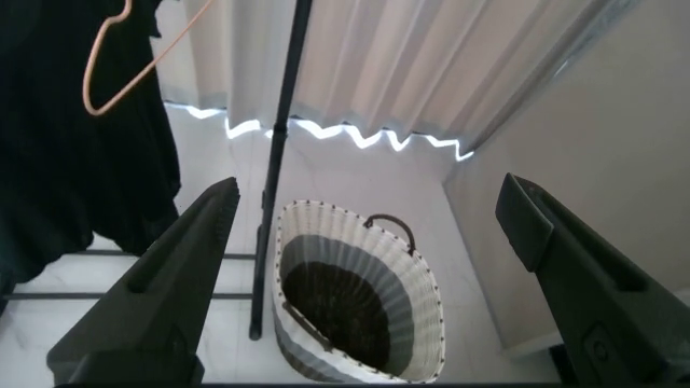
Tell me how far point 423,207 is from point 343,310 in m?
0.62

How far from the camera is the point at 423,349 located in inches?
33.15

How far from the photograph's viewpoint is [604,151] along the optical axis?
1019 mm

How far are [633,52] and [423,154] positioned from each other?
88.2 centimetres

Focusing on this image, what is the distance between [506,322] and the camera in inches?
50.18

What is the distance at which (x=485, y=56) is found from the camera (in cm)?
132.1

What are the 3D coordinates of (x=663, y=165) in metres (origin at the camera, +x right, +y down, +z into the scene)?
(0.822, -0.077, 0.878)

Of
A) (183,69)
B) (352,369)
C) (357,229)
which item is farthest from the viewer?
(183,69)

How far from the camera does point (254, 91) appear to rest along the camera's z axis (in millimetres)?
1389

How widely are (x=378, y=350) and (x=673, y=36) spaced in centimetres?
117.1

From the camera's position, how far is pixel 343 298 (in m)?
1.18

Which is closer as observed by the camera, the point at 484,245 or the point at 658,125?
the point at 658,125

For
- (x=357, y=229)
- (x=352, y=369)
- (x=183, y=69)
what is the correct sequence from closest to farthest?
1. (x=352, y=369)
2. (x=357, y=229)
3. (x=183, y=69)

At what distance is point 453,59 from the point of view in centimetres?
132.9

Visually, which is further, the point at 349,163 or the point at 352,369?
the point at 349,163

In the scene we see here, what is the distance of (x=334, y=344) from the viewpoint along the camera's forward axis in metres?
1.14

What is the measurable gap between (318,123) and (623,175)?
3.706ft

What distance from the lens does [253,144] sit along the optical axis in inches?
58.54

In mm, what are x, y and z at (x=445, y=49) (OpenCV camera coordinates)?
(387, -551, 1302)

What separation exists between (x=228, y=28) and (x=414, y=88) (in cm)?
76.2

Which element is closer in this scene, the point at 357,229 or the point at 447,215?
the point at 357,229

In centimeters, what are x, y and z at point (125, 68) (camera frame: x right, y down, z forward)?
(-35.9, -21.0, 56.8)

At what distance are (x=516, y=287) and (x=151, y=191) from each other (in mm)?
1208
